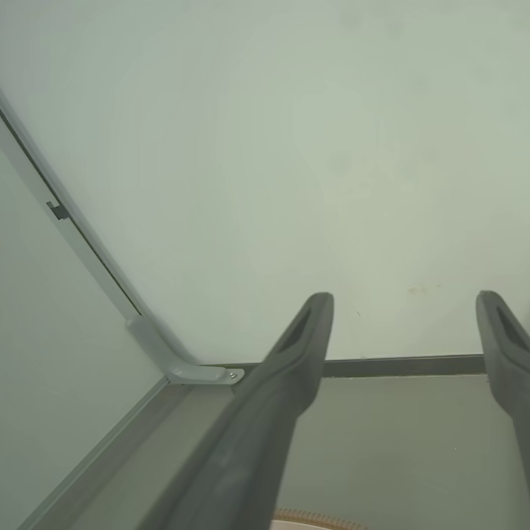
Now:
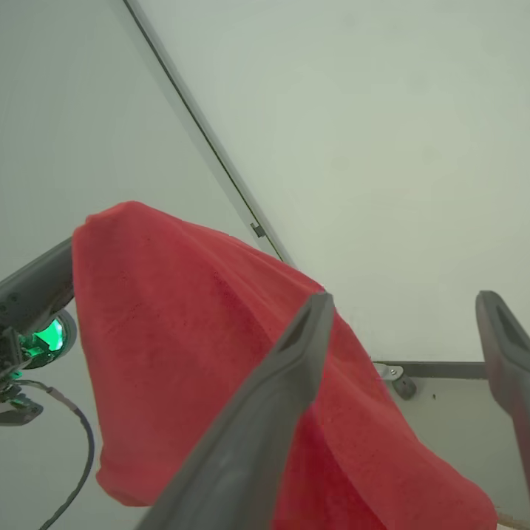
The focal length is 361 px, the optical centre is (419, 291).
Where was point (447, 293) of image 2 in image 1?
[275, 286]
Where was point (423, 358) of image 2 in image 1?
[254, 356]
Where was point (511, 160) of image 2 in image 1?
[330, 152]
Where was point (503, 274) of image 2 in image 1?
[330, 268]
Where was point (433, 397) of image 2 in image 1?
hidden
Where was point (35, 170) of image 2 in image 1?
out of view
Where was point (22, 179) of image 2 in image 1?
out of view
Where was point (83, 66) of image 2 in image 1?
out of view
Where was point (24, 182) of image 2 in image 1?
out of view
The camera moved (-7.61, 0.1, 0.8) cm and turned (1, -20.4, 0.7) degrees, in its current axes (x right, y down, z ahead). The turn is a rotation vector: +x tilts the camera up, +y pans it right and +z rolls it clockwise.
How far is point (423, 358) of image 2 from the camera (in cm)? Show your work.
Same point in image 1: (254, 356)
Lens distortion: small
Corrected for the turn = (254, 356) rotated by (-1, 20.4, -0.7) degrees = (393, 358)
Shift in x = 393 - 423 = -30 px
Pixels from centre = 393 - 419 = -26 px
Depth = (focal length × move right - pixels from centre × move ahead) / shift = (361 × (-7.61) - (-26) × 0.8) / (-30) = (-2747.21 - (-20.8)) / (-30) = -2726.41 / (-30) = 90.9 cm
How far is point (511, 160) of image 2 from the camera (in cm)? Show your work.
Same point in image 1: (330, 152)
Lens distortion: small
Corrected for the turn = (330, 152) rotated by (-1, 20.4, -0.7) degrees = (459, 163)
Shift in x = 459 - 511 = -52 px
Pixels from centre = 459 - 419 = 40 px
Depth = (focal length × move right - pixels from centre × move ahead) / shift = (361 × (-7.61) - 40 × 0.8) / (-52) = (-2747.21 - 32) / (-52) = -2779.21 / (-52) = 53.4 cm
